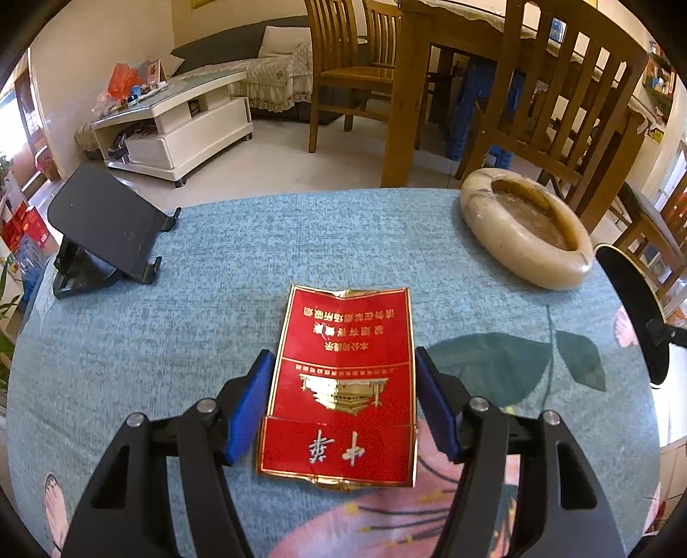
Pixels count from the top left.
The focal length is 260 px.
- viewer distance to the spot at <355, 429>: 92 millimeters
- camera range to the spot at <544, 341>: 136 millimeters
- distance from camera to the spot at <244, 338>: 132 millimeters
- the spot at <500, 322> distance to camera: 144 millimeters
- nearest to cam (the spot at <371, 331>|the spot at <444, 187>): the spot at <371, 331>
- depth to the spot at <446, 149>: 1270 millimeters
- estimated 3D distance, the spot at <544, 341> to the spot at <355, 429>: 137 millimeters
